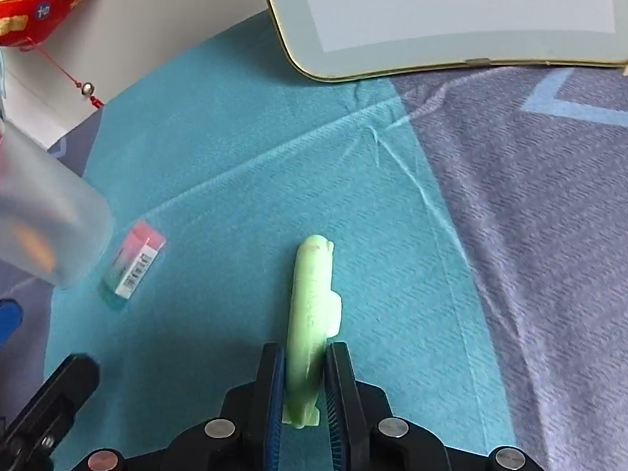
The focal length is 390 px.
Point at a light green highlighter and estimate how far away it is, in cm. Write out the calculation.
Location: (314, 314)
Edges: (288, 329), (336, 334)
Apparent span = √((336 - 288)² + (334 - 329)²) = 48 px
Physical span ≈ 1.7 cm
Depth = focal length · physical span / apparent span = 390 · 1.7 / 48 = 13.8 cm
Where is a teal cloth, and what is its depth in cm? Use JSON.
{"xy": [238, 156], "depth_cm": 19.8}
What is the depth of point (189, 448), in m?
0.07
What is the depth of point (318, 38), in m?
0.17
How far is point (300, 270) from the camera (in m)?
0.14
